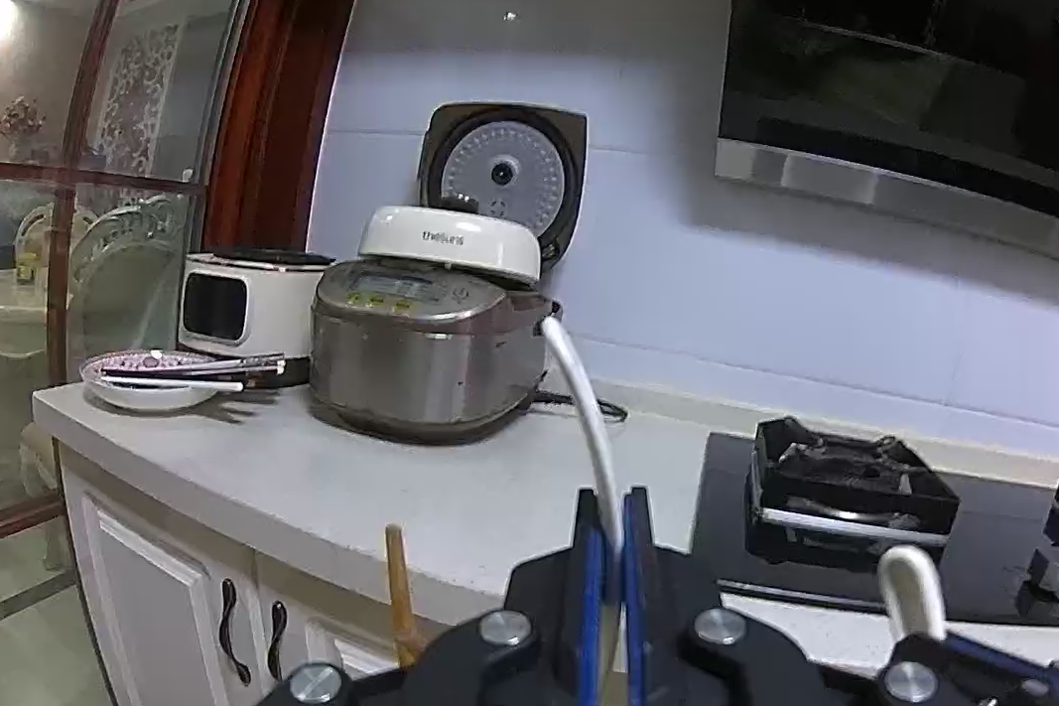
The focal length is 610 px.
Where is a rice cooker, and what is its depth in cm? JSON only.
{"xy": [425, 329], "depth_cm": 60.5}
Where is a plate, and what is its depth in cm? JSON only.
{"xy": [127, 396], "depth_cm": 51.8}
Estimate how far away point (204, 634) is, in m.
0.489
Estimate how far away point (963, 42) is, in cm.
60.5
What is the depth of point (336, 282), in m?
0.633
